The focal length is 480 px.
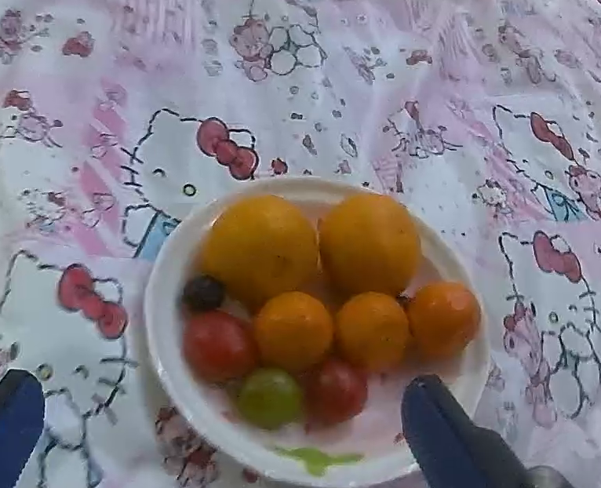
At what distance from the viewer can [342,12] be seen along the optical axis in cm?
48.3

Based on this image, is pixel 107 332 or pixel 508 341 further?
pixel 508 341

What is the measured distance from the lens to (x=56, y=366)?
209mm

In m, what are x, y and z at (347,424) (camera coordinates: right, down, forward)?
(0.027, 0.096, 0.249)

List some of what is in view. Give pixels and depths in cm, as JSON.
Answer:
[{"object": "Hello Kitty bedsheet", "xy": [376, 58], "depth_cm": 45.7}, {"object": "white plate", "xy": [388, 431], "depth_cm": 24.3}, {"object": "dark berry", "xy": [204, 293], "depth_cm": 25.0}]

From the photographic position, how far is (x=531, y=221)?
0.344 m

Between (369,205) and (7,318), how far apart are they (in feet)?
0.684

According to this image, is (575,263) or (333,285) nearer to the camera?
(333,285)

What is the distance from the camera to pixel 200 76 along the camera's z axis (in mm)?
379

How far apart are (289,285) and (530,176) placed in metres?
0.261

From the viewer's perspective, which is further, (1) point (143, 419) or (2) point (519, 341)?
(2) point (519, 341)

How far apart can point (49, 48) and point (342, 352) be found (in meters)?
0.326

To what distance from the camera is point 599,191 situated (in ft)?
1.273

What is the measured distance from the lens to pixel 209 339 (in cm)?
23.6

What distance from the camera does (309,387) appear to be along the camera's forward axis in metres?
0.242

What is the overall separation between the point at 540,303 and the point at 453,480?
0.270 meters

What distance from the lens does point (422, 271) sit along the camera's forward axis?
307mm

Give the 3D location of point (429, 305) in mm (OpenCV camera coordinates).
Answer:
(72, 33, 259)
